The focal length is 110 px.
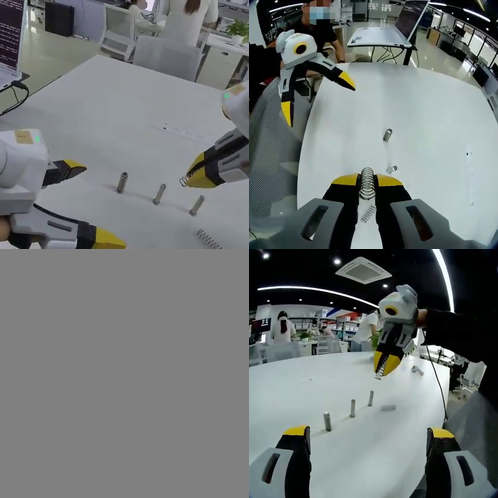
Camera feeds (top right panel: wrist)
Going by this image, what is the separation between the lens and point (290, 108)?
0.155m

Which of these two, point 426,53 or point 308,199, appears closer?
point 308,199

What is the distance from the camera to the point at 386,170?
0.267 metres

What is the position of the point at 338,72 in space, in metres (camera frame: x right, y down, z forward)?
(-0.074, -0.112, 0.207)

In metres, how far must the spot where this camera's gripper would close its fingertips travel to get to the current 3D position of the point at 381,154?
0.166

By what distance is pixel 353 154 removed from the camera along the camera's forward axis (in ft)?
0.923

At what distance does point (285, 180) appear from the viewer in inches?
8.25

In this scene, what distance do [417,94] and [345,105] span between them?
0.935 ft

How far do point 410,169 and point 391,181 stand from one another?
213 millimetres

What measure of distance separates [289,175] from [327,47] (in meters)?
1.148

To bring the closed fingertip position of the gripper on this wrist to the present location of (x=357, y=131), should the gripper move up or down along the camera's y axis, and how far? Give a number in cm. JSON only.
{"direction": "up", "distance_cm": 4.6}

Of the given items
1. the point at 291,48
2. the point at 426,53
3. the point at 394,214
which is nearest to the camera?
the point at 394,214

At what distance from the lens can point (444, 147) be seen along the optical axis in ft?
1.015

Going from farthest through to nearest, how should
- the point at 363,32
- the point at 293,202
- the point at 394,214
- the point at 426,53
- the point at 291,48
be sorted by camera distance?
the point at 426,53 > the point at 363,32 > the point at 293,202 > the point at 291,48 > the point at 394,214

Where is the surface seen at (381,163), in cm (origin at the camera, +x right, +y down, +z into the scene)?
(2.2, 10.1, 27.6)

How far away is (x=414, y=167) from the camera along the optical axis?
0.903ft

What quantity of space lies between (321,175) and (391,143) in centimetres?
21.3

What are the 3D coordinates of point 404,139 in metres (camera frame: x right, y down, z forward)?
(0.090, 0.044, 0.313)

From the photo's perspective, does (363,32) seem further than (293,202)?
Yes

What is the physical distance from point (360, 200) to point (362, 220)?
0.059m

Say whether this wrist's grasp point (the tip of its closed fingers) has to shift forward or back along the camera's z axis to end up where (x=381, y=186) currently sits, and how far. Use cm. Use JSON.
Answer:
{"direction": "back", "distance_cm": 4.1}

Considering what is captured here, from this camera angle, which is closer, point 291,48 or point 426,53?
point 291,48

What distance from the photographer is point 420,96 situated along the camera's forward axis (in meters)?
0.410

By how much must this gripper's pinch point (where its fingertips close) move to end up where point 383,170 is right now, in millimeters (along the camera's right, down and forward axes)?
(33, 55, 142)

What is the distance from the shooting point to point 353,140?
0.301 metres

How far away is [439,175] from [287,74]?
46.6cm

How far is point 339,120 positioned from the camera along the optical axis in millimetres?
327
